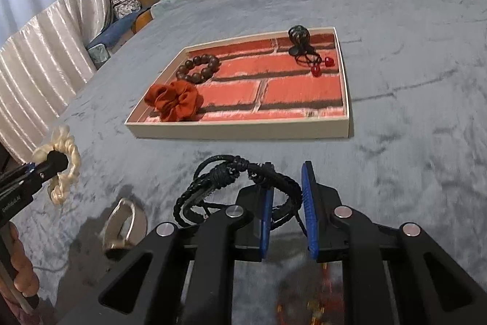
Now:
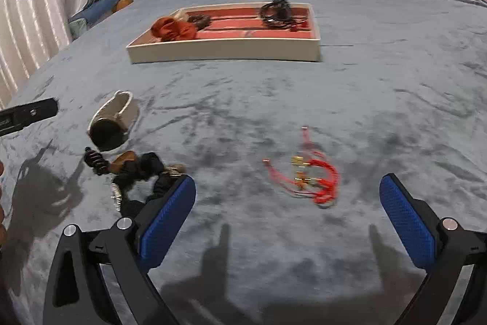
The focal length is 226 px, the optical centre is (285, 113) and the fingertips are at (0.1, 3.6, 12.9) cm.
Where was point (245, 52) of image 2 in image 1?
[256, 133]
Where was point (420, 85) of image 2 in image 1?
[474, 165]
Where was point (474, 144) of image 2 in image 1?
out of view
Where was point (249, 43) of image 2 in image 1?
[259, 126]
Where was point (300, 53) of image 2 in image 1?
[324, 131]
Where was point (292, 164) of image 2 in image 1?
[306, 310]
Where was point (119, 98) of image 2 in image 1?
[123, 208]
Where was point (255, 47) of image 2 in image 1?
[267, 130]
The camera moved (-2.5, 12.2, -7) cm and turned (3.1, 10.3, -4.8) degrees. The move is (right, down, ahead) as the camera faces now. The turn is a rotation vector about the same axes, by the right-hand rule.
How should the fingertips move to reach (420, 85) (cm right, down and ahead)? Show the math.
In image 1: (474, 165)
Lens distortion: too large to triangulate
Estimated depth ≈ 28.0 cm
Right of the camera ≈ 19.4 cm
Down from the camera ≈ -4.0 cm
From the fingertips = (right, down, depth) − fingertips = (19.4, -4.0, 28.0) − (0.1, 3.6, 12.9) = (19.3, -7.6, 15.1) cm
Between the fingers? no
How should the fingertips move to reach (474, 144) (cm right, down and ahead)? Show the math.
In image 1: out of view, so can't triangulate
Estimated depth ≈ 20.2 cm
Right of the camera ≈ 23.3 cm
Down from the camera ≈ 3.8 cm
From the fingertips = (right, down, depth) − fingertips = (23.3, 3.8, 20.2) − (0.1, 3.6, 12.9) = (23.2, 0.2, 7.3) cm
Between the fingers? no
